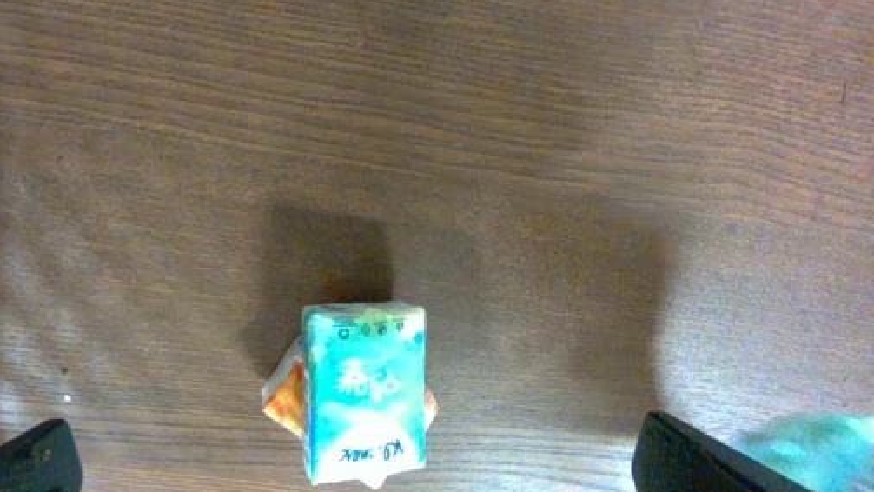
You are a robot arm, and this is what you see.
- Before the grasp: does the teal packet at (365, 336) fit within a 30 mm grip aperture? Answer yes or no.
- No.
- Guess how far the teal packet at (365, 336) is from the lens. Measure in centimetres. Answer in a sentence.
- The teal packet at (365, 336) has a depth from the camera of 23.8 cm.
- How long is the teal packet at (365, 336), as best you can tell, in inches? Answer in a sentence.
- Tip to tip, the teal packet at (365, 336) measures about 3.2 in.
